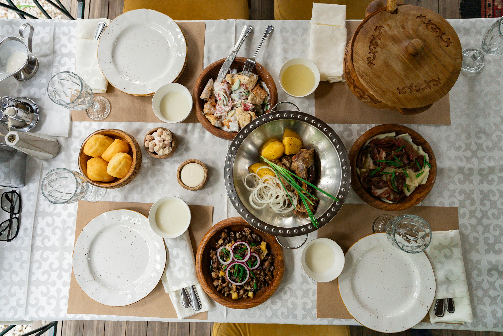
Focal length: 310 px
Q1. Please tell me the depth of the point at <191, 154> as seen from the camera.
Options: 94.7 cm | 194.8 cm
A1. 94.7 cm

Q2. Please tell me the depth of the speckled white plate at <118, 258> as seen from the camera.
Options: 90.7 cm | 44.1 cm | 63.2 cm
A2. 90.7 cm

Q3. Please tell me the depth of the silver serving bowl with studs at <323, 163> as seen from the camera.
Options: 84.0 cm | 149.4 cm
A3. 84.0 cm

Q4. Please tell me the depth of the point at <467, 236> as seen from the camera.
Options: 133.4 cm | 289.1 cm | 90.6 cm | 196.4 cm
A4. 90.6 cm

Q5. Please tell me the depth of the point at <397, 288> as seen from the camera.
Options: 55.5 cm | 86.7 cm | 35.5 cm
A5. 86.7 cm

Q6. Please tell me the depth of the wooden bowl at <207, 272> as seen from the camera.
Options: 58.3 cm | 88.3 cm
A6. 88.3 cm

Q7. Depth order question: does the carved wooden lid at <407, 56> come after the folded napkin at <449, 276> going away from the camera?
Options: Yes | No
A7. No

